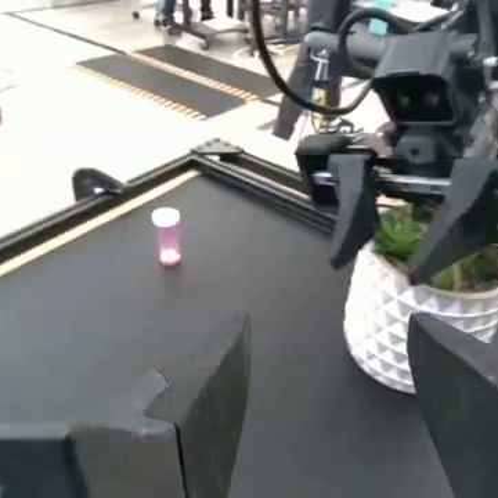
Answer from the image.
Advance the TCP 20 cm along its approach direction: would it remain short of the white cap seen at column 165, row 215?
yes
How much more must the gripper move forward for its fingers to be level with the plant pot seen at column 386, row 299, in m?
0.218 m
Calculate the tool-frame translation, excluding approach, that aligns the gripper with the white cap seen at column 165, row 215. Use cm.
14.5 cm to the left, 6.9 cm down
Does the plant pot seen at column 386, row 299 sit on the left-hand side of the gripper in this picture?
no
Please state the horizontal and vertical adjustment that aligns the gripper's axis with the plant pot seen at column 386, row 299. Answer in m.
0.063 m to the right, 0.097 m down
